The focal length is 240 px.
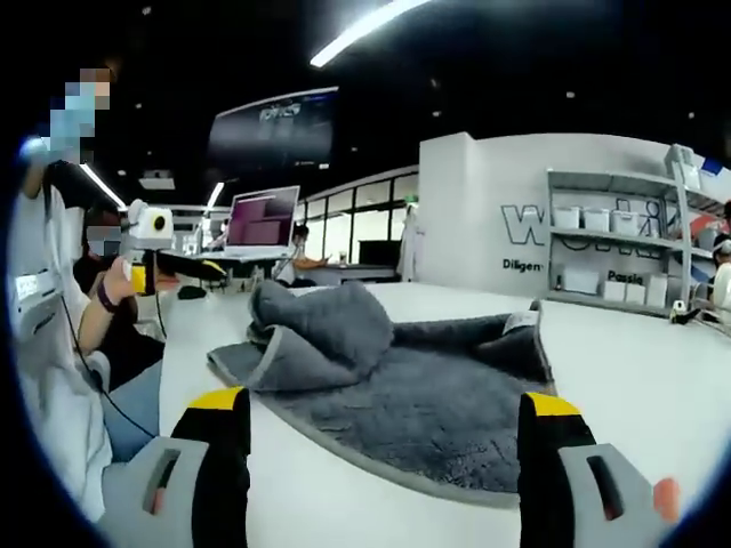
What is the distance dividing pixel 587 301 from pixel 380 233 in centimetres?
360.7

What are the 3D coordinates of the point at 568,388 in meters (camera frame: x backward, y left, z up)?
(-0.194, -0.214, -0.117)

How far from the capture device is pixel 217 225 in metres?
5.273

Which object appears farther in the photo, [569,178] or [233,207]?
[569,178]

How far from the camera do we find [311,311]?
0.255 m

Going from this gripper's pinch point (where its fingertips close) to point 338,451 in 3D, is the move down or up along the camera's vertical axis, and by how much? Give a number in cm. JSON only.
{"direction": "down", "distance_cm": 5.7}

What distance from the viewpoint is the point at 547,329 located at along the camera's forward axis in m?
0.443

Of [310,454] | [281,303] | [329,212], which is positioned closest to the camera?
[310,454]

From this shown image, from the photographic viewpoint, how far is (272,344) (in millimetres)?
193

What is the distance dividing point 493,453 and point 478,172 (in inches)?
124.49

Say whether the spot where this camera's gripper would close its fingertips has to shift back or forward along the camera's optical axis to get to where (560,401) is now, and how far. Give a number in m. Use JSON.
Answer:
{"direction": "back", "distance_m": 0.048}

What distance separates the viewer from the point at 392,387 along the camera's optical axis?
0.708 ft

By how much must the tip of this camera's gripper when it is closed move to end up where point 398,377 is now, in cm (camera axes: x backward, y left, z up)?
(-11.1, -0.8, -4.0)

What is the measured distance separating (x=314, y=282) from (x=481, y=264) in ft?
6.540

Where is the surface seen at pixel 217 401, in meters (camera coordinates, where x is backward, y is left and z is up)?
(-0.075, 0.067, -0.048)

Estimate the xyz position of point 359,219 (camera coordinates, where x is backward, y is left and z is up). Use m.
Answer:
(-4.841, 0.423, 1.356)

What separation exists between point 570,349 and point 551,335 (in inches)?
3.90

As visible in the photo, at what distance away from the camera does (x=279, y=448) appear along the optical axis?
0.420 ft

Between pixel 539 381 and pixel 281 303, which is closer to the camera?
pixel 539 381

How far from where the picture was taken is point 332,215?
532.0 centimetres

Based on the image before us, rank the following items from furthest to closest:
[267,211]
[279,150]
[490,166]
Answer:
[490,166], [267,211], [279,150]

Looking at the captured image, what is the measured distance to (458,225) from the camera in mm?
2692

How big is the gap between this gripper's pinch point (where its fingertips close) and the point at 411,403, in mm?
79

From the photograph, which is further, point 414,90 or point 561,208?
point 414,90

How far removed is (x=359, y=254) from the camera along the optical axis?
4477 millimetres

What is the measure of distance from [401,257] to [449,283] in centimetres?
66.5

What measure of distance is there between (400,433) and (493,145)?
10.902 feet
